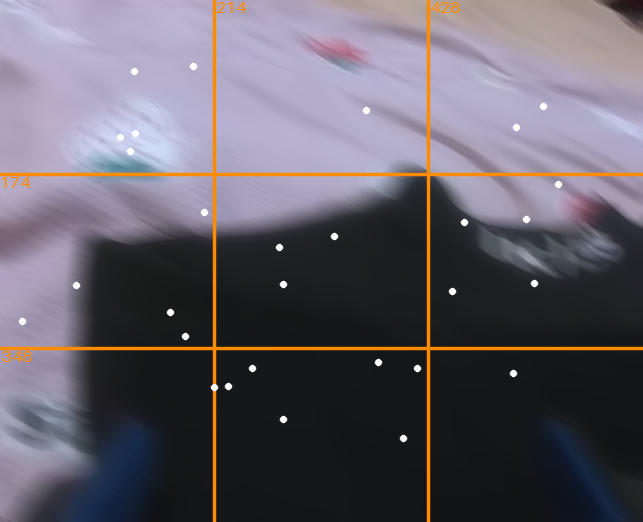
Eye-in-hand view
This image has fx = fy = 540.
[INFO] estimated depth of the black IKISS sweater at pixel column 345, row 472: 16 centimeters
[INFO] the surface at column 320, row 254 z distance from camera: 22 centimeters
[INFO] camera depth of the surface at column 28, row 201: 21 centimeters
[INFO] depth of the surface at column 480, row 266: 25 centimeters
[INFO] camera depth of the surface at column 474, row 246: 25 centimeters
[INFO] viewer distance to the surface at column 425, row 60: 49 centimeters
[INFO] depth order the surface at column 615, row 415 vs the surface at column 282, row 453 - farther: The surface at column 615, row 415
